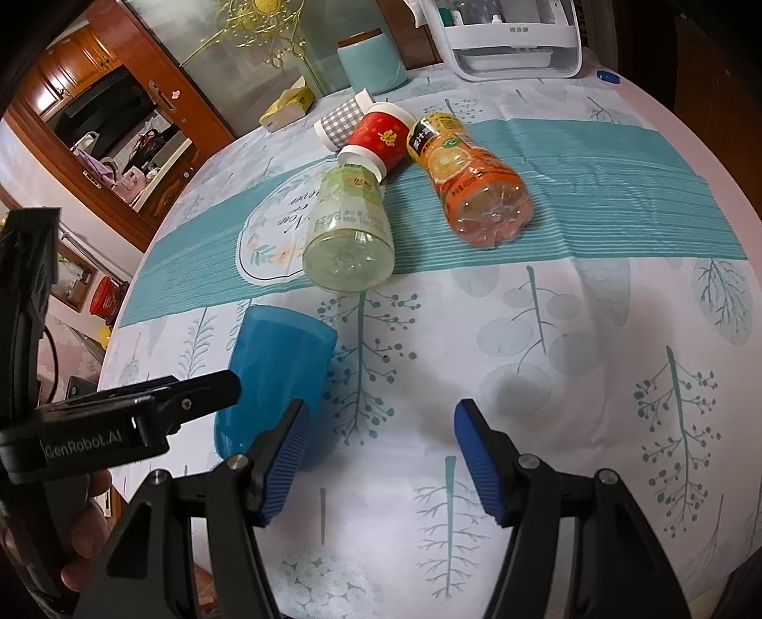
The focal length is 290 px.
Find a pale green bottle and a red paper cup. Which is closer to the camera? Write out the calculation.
Pale green bottle: at (350, 245), depth ~ 18.4 cm
Red paper cup: at (376, 144), depth ~ 24.1 cm
Comparison: 18.4 < 24.1
Answer: pale green bottle
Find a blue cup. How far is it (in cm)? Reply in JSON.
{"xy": [281, 357], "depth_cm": 16.4}
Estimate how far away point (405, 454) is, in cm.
16.5
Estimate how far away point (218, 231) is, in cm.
37.8
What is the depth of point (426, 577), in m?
0.125
